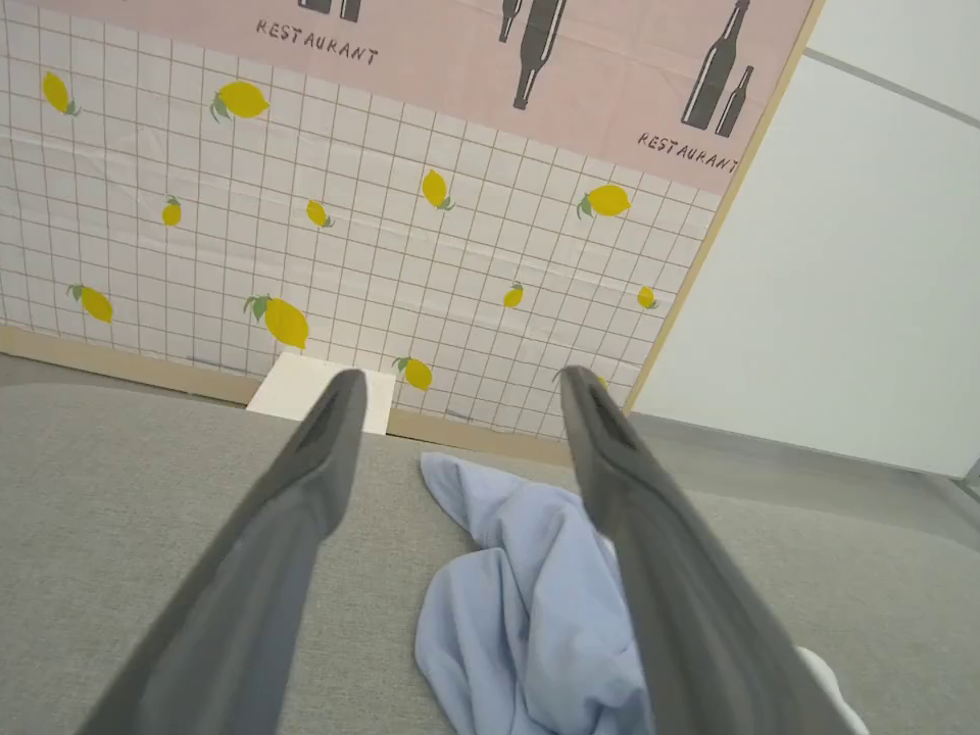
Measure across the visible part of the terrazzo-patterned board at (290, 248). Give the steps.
True size ≈ 53.8 cm
Edges: (260, 375), (331, 82)
Apparent size = sqrt((331 - 260)^2 + (375 - 82)^2) = 301 px
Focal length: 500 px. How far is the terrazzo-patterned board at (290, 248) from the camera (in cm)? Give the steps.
Distance from the camera = focal length * true size / apparent size = 500 * 53.8 / 301 = 89.4 cm
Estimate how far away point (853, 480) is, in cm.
133.7
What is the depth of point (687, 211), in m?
0.840
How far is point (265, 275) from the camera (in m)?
0.877
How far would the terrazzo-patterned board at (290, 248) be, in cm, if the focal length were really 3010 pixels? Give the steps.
Distance from the camera = focal length * true size / apparent size = 3010 * 53.8 / 301 = 538.0 cm
